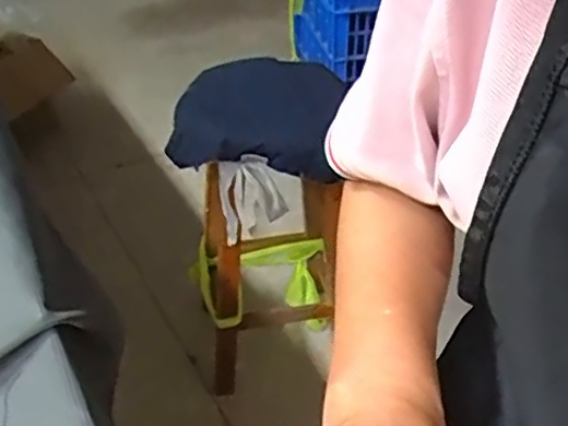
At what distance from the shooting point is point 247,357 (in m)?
1.424

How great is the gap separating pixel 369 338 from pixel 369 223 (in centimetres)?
8.5

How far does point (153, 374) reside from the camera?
1405 millimetres

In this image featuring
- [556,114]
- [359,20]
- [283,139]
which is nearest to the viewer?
[556,114]

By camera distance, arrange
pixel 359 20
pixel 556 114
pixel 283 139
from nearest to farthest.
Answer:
pixel 556 114 → pixel 283 139 → pixel 359 20

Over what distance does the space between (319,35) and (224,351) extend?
3.126 feet

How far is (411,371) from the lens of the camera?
273mm

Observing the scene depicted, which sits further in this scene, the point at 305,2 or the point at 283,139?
the point at 305,2

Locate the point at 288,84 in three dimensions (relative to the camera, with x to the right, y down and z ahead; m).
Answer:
(0.008, -0.210, 1.107)

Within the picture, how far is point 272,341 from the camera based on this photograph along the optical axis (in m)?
1.456

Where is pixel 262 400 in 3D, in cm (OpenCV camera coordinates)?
(-4.5, 39.4, 142.5)

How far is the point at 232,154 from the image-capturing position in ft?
3.358

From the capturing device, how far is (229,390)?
1.402 metres

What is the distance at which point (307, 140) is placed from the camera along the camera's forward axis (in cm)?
104.4

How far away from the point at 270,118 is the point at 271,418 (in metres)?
0.679

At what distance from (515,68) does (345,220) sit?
16.3 centimetres

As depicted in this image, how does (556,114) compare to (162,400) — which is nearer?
(556,114)

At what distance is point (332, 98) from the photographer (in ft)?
3.623

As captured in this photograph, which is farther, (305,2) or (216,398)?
(305,2)

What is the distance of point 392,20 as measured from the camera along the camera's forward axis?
32.3cm

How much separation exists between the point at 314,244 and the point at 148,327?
38.8 cm

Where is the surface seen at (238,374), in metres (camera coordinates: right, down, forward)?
(-0.094, 0.336, 1.414)

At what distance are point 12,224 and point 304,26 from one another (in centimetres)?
158.0
